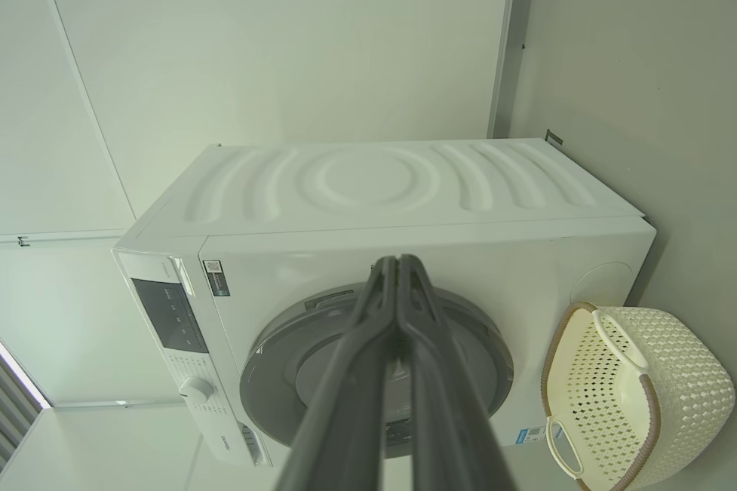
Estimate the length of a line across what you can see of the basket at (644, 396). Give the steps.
Physical size ≈ 31.5 cm
Edge pixels: (542, 396), (735, 396)
Size in the image = 735 - 542 = 193 px
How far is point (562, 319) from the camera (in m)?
0.646
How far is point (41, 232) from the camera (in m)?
1.121
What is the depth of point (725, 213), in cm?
48.7
